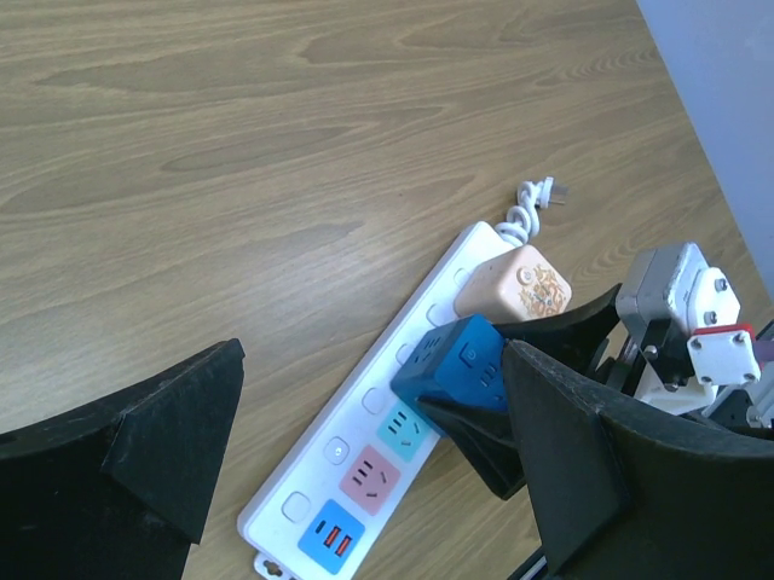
In the photo, compared with the beige plug, is the power strip down or up?
A: up B: down
B
Which direction, right or left, gets the power strip over to the beige plug?
A: right B: left
A
